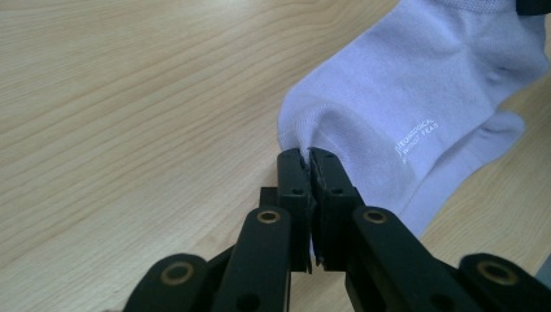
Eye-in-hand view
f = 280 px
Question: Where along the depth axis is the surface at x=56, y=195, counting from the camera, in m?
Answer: Roughly 0.156 metres from the viewpoint.

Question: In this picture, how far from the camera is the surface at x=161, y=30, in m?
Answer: Maybe 0.212 metres.

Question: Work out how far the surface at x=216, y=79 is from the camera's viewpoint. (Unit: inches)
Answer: It's about 7.9 inches away.

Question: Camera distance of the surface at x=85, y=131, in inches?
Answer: That's 6.8 inches.

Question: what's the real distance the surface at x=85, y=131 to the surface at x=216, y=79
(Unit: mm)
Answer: I'd say 89 millimetres.

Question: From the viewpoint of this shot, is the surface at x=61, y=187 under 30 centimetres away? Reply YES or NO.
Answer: YES.

